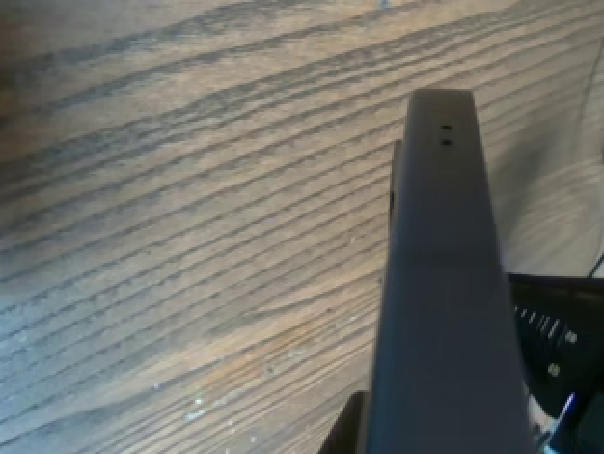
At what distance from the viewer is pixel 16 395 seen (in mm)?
163

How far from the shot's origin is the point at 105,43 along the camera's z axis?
5.27 inches

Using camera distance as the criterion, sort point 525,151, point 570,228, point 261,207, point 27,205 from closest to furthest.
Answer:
point 27,205 < point 261,207 < point 525,151 < point 570,228

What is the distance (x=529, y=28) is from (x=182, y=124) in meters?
0.168

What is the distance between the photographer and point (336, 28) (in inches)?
6.94

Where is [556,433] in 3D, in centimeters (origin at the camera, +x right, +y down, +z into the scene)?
(11.7, 9.6, 27.9)

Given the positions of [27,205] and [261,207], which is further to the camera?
[261,207]

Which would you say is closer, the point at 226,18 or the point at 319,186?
the point at 226,18

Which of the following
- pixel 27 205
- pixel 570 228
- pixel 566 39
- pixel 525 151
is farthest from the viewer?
pixel 570 228

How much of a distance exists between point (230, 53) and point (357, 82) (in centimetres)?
5.1

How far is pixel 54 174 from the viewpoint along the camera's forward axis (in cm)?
14.1

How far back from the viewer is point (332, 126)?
7.69 inches

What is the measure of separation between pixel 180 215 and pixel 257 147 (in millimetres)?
28

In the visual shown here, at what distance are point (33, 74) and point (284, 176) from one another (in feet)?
0.260

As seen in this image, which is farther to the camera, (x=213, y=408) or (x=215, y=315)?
(x=213, y=408)

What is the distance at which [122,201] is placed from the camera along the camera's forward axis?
0.156 meters

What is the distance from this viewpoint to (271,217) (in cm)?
19.5

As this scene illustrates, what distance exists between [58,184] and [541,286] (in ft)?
0.778

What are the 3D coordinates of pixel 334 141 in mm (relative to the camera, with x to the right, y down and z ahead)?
(11, -27, 200)

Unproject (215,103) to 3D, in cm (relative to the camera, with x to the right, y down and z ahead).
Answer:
(-2.1, -3.1, 16.0)

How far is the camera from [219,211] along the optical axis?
0.180m

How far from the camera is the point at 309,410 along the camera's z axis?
0.273 metres

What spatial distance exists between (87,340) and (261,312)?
6.1 centimetres
